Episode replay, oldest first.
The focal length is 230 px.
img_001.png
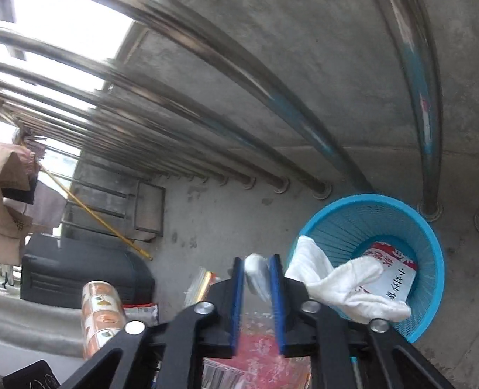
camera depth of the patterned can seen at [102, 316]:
0.49 m
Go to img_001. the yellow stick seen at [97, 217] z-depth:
1.13 m
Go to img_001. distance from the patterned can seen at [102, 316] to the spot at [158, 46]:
0.68 m
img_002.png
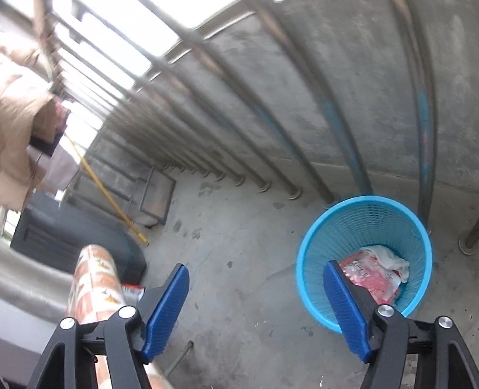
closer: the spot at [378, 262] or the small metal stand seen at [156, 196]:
the spot at [378, 262]
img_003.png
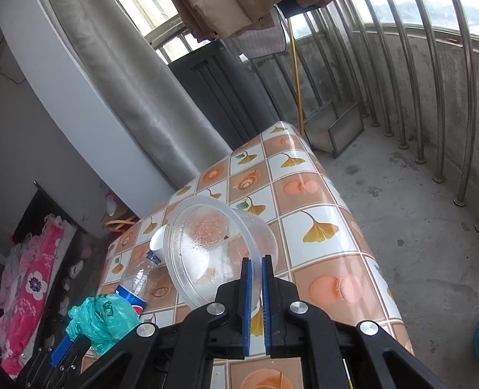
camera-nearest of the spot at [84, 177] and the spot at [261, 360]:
the spot at [261, 360]
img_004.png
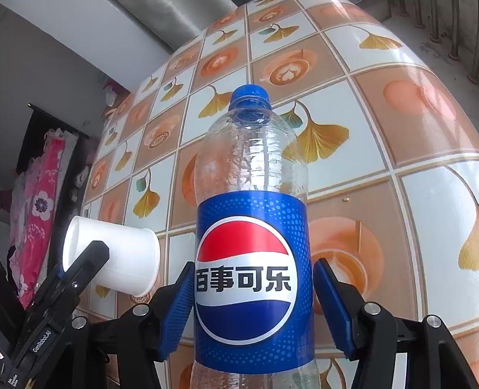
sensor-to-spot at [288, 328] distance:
0.08 m
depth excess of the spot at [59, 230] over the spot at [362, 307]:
1.51 m
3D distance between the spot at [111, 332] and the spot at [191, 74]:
0.35 m
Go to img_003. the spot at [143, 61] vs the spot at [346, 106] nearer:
the spot at [143, 61]
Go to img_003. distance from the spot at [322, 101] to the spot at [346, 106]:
0.25 m
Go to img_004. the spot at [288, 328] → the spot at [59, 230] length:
2.26 m
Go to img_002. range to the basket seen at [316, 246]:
0.43 m
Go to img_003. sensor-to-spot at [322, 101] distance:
1.41 m
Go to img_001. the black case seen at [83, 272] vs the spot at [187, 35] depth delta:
0.72 m
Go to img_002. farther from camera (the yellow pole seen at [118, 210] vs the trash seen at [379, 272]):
the yellow pole
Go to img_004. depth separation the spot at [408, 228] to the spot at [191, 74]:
0.22 m
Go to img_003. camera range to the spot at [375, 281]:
0.21 m
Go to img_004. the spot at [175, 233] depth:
0.20 m
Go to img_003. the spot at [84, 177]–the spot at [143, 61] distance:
1.38 m
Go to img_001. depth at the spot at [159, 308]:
1.05 m
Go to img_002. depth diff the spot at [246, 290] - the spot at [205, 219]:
-0.32 m
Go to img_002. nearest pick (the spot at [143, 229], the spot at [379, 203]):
the spot at [379, 203]
